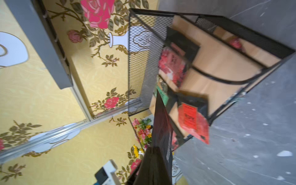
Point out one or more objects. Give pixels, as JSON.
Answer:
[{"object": "dark sachet", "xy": [161, 124]}]

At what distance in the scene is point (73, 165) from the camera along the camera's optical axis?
62.2cm

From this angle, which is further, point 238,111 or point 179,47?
point 238,111

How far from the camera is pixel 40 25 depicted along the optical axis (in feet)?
0.696

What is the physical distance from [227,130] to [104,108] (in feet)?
2.421

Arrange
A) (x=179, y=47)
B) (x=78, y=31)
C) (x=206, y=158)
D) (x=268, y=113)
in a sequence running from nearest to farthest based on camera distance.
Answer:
(x=179, y=47), (x=268, y=113), (x=78, y=31), (x=206, y=158)

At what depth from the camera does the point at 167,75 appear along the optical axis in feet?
0.804

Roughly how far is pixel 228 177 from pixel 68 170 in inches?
31.82

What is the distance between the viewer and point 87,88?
580mm

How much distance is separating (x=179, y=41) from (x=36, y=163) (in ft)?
3.062

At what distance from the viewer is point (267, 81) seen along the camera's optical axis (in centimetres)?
22.9

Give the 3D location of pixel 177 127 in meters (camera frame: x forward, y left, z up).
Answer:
(0.270, -0.068, -0.083)

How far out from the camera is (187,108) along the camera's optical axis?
218 millimetres

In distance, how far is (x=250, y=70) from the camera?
0.124m

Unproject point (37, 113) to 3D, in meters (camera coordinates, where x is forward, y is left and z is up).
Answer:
(0.518, 0.566, -0.096)

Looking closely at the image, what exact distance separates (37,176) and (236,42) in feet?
3.357

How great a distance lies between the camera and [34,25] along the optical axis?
0.682 ft

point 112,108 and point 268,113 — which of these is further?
point 112,108
